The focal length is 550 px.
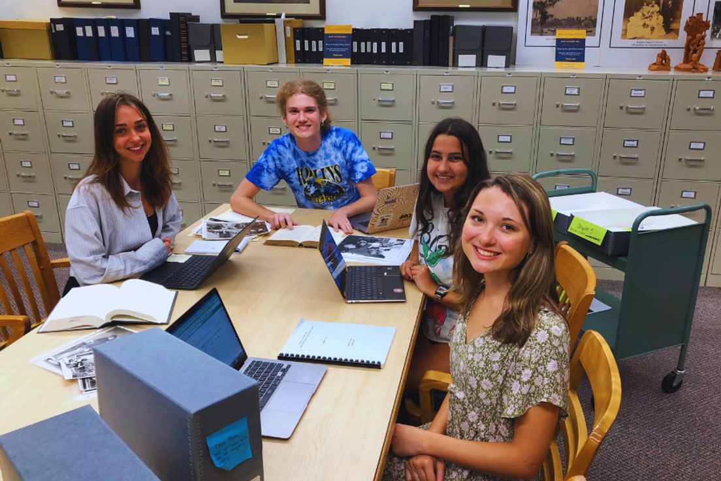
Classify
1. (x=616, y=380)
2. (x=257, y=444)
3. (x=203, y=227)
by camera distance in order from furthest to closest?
1. (x=203, y=227)
2. (x=616, y=380)
3. (x=257, y=444)

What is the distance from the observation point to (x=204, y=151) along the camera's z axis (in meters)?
4.02

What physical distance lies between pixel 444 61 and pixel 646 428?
256cm

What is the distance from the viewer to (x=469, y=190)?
181 cm

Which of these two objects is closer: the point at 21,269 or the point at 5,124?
the point at 21,269

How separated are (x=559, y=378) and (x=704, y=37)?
350 centimetres

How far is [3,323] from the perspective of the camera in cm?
173

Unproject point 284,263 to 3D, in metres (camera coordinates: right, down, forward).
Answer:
(-0.27, 0.08, 1.99)

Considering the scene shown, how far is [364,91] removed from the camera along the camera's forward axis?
12.2 feet

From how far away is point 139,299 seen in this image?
61.6 inches

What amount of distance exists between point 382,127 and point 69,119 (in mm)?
2326

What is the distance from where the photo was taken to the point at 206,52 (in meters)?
4.02

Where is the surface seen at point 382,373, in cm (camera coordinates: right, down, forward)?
(5, 31, 129)

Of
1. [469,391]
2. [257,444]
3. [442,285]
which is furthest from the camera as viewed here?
[442,285]

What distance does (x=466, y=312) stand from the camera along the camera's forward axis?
1.33 m

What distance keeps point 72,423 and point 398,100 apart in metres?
3.28

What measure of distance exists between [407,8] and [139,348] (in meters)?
3.74

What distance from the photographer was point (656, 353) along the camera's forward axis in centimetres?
284

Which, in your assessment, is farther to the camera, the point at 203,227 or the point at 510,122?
the point at 510,122

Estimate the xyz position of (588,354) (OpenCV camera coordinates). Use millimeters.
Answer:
(488, 244, 1184)

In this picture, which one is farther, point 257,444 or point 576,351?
point 576,351

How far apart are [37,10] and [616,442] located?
4.95 metres

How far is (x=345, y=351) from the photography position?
136 cm
